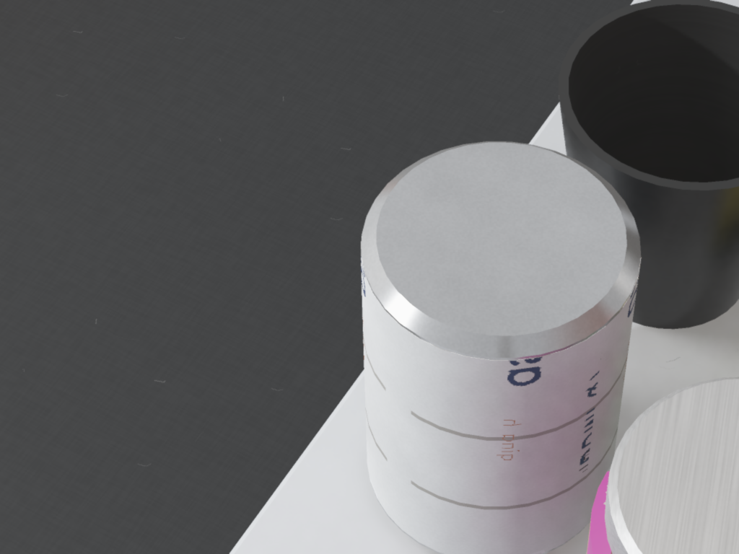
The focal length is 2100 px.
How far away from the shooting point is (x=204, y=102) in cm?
177.7

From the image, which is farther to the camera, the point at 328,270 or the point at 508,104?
the point at 508,104

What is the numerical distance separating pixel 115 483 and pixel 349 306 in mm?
235

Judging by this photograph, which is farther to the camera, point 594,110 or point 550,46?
point 550,46

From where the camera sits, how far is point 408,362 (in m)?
0.551

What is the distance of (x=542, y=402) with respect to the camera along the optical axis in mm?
551

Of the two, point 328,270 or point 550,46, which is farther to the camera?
point 550,46

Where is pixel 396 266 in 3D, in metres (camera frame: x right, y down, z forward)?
(0.007, -0.003, 0.547)

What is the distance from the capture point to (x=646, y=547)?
18.81 inches

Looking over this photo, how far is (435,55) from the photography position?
180.6cm

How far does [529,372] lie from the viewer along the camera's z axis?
0.539 meters

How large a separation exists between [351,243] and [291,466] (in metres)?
0.216

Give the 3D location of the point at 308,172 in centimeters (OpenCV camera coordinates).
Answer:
(-5.0, -8.6, 172.6)

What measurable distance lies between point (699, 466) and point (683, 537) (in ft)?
0.066

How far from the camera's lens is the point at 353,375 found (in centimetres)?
159.8

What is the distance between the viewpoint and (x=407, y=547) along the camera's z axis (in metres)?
0.622

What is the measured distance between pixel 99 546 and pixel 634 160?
2.948 ft

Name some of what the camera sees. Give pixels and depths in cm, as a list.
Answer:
- cup (670, 128): 67.9 cm
